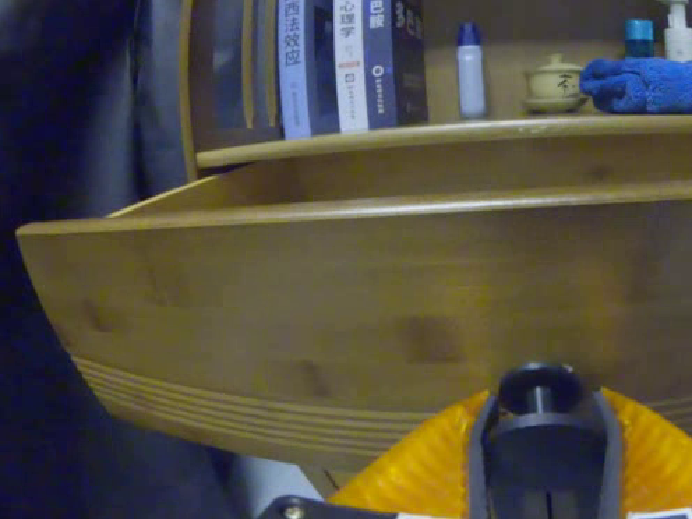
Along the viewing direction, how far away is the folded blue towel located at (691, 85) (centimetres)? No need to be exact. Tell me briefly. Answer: Estimated at 25 cm.
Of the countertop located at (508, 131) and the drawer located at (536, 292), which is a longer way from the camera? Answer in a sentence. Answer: The countertop is the farther one.
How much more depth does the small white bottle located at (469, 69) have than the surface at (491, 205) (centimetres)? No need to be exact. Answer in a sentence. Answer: The gap is 37 cm.
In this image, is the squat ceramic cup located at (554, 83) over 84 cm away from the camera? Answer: no
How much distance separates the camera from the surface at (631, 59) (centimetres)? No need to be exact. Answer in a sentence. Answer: I'd estimate 30 cm.
